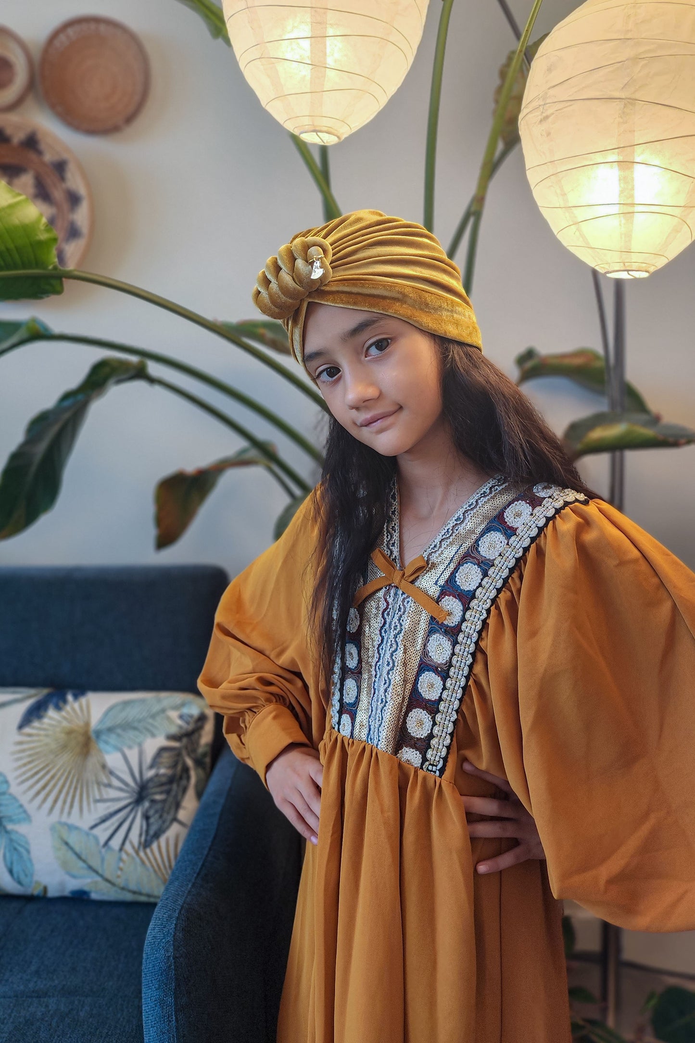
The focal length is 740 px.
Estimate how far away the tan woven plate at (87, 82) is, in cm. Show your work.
Edge pixels: (94, 15), (94, 134)
Actual span ≈ 24.5 cm
Apparent span = 134 − 15 = 119 px
Depth = focal length × actual span / apparent span = 740 × 24.5 / 119 = 152.4 cm
